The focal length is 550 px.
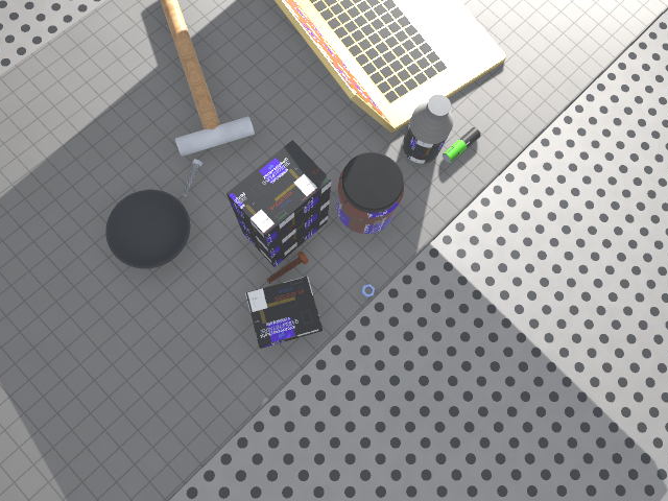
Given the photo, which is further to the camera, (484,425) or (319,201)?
(484,425)

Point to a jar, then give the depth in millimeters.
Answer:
[368, 192], 705 millimeters

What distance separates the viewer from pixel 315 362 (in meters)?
1.501

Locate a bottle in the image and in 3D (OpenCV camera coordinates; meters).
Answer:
(427, 132), at (0.124, -0.157, 0.730)

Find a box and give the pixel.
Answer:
(282, 203)

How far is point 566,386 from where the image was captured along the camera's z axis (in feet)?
4.959

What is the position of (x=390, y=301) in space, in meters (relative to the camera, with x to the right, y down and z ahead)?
(0.160, 0.142, 1.551)

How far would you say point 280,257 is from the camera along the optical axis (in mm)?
756

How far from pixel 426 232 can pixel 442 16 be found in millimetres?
358

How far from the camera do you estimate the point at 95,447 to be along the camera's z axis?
2.341ft

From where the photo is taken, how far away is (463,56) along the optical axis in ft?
2.836

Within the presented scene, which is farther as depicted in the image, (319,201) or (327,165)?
(327,165)

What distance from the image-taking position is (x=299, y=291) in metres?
0.743

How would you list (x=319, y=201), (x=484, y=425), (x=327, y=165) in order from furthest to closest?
(x=484, y=425), (x=327, y=165), (x=319, y=201)

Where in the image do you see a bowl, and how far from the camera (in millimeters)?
(147,229), 783 millimeters

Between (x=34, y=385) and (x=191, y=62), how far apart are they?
0.497 m

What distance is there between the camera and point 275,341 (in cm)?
72.6

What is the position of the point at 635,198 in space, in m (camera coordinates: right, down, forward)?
(0.914, -0.157, 1.659)

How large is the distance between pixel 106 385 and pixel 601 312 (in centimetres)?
135.1

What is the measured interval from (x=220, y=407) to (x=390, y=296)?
88.2 cm

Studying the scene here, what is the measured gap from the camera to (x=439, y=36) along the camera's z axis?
0.872 meters
